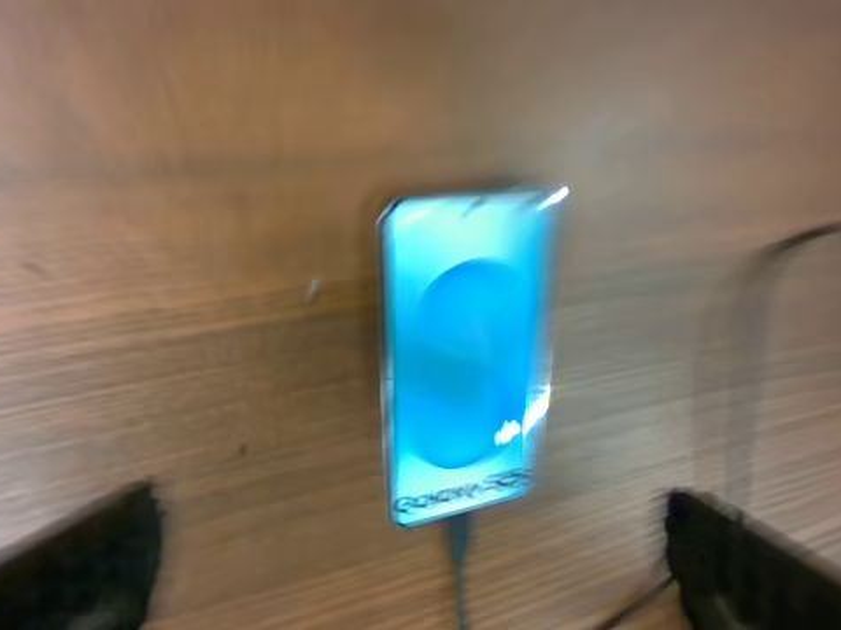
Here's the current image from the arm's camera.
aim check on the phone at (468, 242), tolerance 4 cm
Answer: Yes.
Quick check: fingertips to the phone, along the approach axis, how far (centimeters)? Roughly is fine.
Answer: 14 cm.
